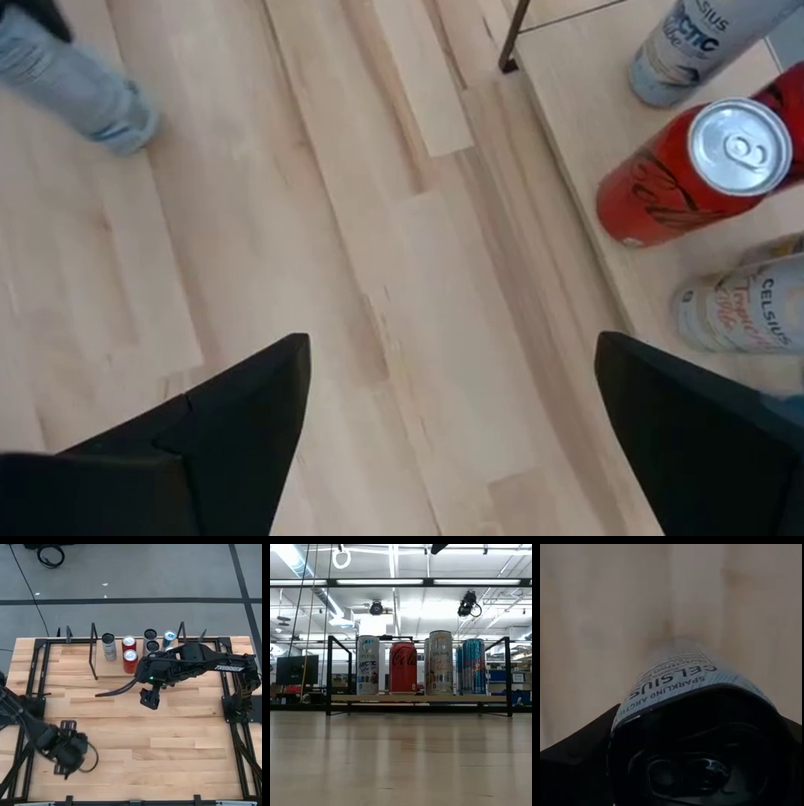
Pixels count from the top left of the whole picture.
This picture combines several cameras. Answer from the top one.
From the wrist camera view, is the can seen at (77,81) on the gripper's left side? Yep.
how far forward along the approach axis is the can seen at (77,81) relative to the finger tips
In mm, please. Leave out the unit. 254
